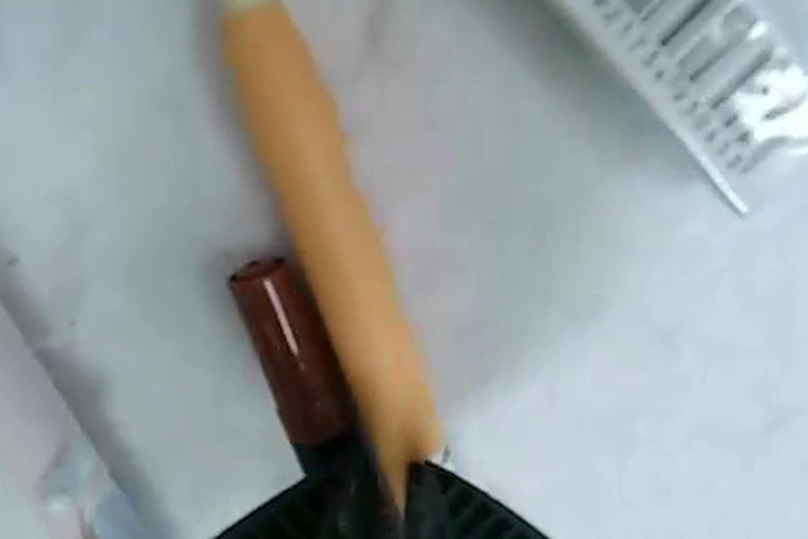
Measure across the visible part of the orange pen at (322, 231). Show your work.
Actual size ≈ 1.2 cm
Edges: (291, 244), (369, 213)
Size in the image = sqrt((369 - 291)^2 + (244 - 213)^2) = 84 px
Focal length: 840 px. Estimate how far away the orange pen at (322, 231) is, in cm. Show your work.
Depth = focal length * actual size / size in the image = 840 * 1.2 / 84 = 12.0 cm
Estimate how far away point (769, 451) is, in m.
0.15
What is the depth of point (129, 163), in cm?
12.7
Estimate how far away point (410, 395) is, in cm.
13.0
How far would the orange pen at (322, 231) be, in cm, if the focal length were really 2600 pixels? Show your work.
Depth = focal length * actual size / size in the image = 2600 * 1.2 / 84 = 37.1 cm
